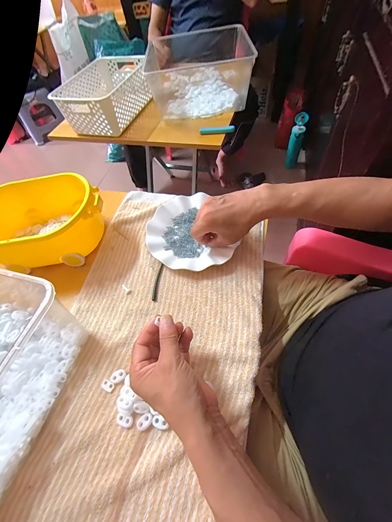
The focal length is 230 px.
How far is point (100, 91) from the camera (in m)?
0.70
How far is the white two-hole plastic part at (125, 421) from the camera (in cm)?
30.3
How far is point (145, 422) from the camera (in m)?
0.30
